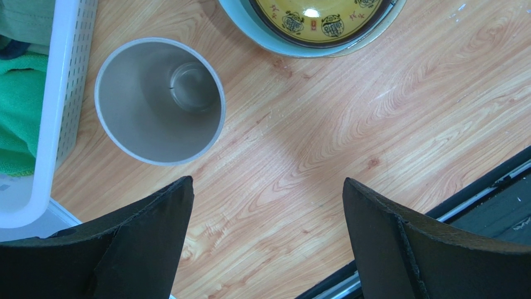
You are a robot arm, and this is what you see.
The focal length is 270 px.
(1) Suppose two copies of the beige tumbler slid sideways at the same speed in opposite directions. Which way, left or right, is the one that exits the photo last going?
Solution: right
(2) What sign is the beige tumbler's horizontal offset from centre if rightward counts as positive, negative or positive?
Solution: negative
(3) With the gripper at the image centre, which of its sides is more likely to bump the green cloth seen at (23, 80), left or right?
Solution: left
